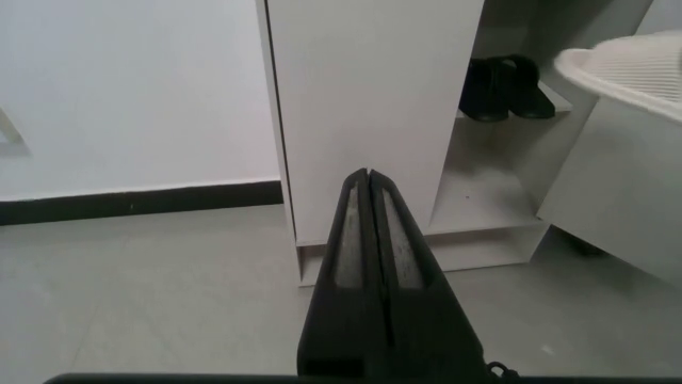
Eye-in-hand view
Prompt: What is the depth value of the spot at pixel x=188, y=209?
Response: 0.899 metres

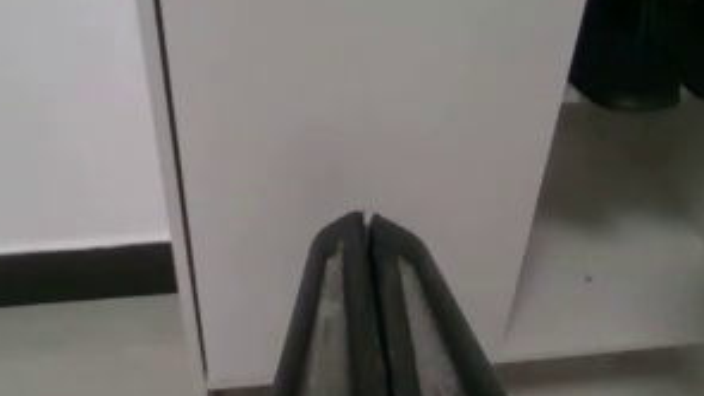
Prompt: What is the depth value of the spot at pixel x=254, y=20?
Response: 0.448 metres

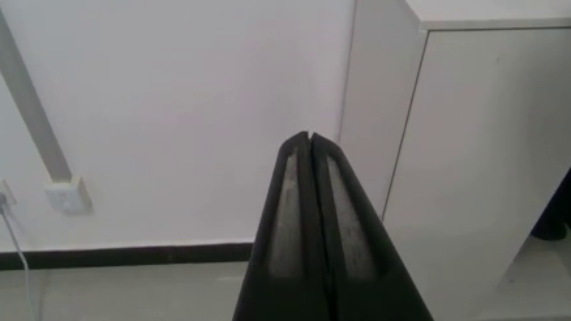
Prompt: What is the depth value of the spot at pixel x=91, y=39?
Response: 0.705 metres

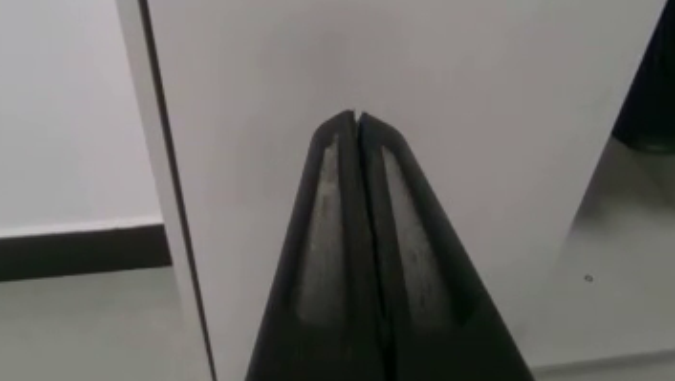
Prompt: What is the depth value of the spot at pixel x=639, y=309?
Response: 0.609 metres

